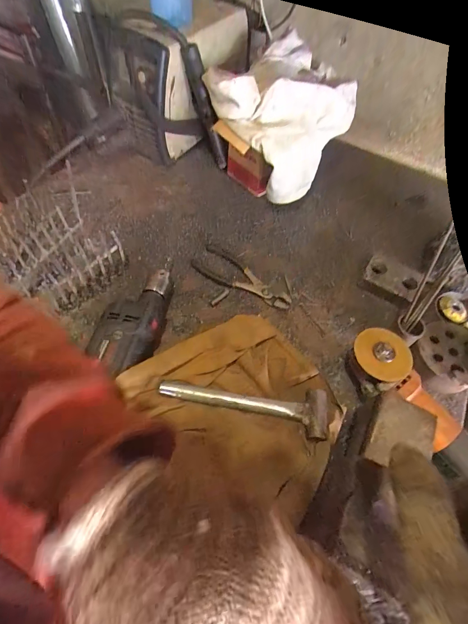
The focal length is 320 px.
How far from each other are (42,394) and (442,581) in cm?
22.4

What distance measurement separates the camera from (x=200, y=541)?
0.138m

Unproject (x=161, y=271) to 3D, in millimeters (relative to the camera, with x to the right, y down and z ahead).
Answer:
(-122, -68, 536)

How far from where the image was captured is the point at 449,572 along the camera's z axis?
150mm

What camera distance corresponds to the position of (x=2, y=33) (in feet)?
2.760

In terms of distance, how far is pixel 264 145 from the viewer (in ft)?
1.801

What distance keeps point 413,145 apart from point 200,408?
0.780m

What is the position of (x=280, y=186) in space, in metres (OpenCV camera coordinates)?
(0.089, -0.239, 0.605)

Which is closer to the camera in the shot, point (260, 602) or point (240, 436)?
point (260, 602)

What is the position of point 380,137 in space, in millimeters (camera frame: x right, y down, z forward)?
(349, -416, 758)

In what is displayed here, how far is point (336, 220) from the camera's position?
2.174ft

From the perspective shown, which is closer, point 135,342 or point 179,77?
point 135,342

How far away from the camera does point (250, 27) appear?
63.8cm

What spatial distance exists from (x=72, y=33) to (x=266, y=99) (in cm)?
65.5

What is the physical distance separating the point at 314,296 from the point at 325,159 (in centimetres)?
27.4

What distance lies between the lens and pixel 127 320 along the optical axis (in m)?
0.467

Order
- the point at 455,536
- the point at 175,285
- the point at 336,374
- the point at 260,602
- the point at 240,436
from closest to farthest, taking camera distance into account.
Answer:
the point at 260,602
the point at 455,536
the point at 240,436
the point at 336,374
the point at 175,285

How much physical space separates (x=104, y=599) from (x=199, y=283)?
479 mm

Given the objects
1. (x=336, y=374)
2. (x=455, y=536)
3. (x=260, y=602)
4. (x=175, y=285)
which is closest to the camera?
(x=260, y=602)

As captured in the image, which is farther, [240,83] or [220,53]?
[220,53]

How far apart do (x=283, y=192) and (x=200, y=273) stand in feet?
0.746

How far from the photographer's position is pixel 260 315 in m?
0.550

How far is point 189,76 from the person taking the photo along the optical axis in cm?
55.0
